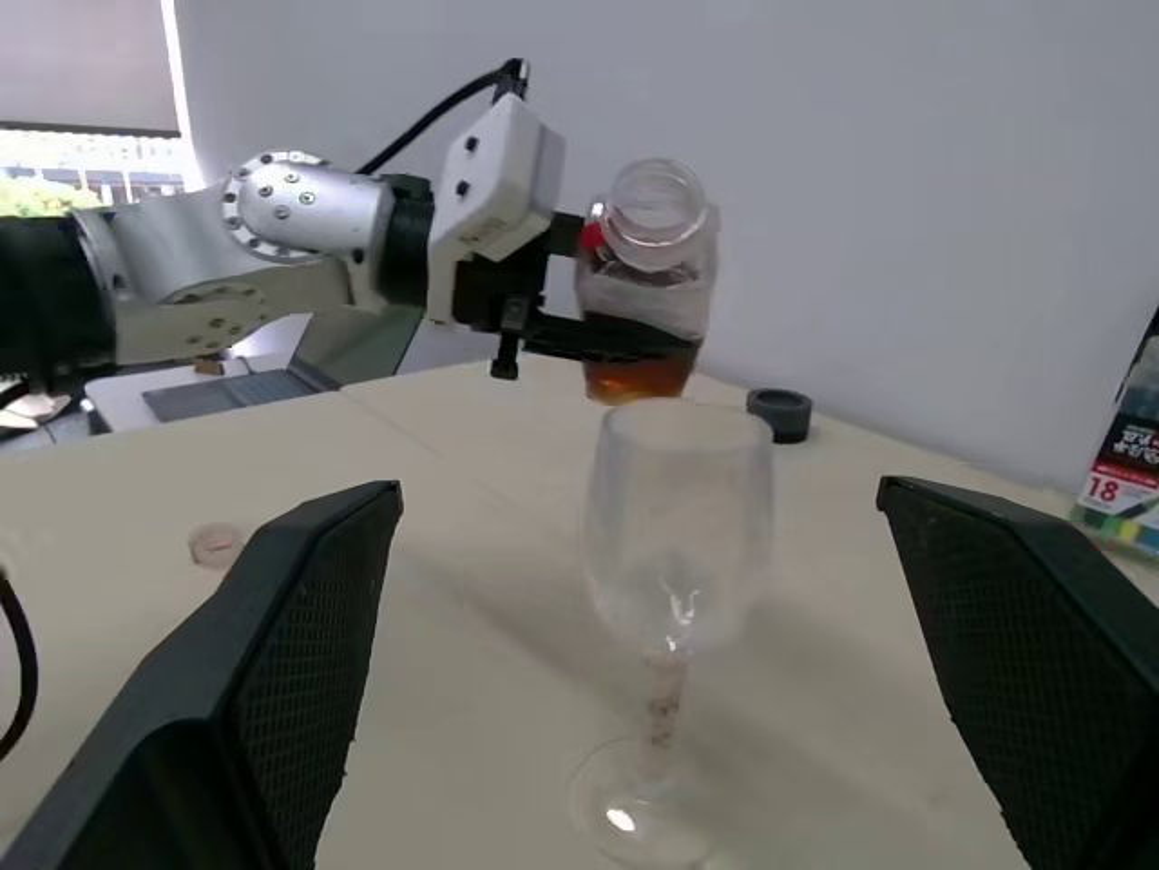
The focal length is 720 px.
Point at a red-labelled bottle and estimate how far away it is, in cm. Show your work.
Location: (649, 281)
Opposite edges: (574, 281), (714, 281)
Size in pixels = 714 − 574 = 140 px
True size ≈ 5.6 cm
Distance = focal length × true size ÷ size in pixels = 720 × 5.6 ÷ 140 = 28.8 cm
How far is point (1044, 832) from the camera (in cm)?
6.8
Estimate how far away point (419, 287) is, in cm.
29.7
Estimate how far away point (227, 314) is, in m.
0.291
